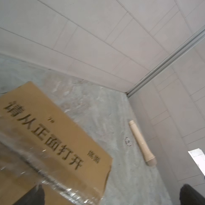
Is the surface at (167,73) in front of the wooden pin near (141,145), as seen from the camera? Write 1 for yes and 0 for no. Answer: 0
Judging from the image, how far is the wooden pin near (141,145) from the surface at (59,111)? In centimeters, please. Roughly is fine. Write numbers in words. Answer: fifty-four centimetres
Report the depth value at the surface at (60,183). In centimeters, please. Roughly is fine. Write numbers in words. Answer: twenty centimetres
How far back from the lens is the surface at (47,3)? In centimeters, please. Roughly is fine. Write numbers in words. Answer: forty-three centimetres
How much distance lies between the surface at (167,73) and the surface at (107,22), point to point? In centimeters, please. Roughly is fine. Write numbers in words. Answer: forty-six centimetres
